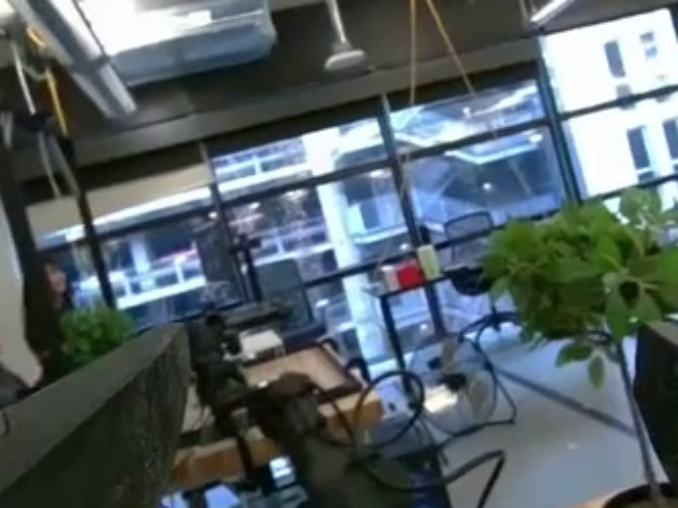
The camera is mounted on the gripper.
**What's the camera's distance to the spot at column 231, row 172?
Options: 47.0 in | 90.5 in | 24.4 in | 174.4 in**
174.4 in

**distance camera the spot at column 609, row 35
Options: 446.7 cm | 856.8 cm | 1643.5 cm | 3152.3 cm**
446.7 cm

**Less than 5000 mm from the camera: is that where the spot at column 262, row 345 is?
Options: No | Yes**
Yes

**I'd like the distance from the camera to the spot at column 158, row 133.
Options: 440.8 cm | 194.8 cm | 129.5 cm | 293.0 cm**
440.8 cm

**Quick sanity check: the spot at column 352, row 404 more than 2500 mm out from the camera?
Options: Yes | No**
No

